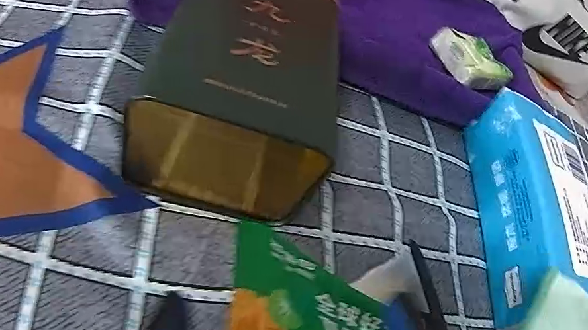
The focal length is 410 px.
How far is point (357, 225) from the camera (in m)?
0.210
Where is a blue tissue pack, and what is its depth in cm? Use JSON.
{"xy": [532, 200], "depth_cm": 20.8}
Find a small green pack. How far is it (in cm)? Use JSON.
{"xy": [473, 57], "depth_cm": 30.0}
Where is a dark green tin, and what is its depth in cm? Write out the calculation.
Position in the image: (240, 88)
Endpoints: (147, 59), (337, 122)
Size in pixels = sqrt((337 - 147)**2 + (122 - 59)**2) = 200 px
Real size ~ 7.5 cm
Distance from the camera = focal length * real size / size in pixels = 410 * 7.5 / 200 = 15.4 cm
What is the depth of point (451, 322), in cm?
20.4
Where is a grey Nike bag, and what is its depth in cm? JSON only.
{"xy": [545, 1], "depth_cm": 37.4}
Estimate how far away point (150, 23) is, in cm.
21.9
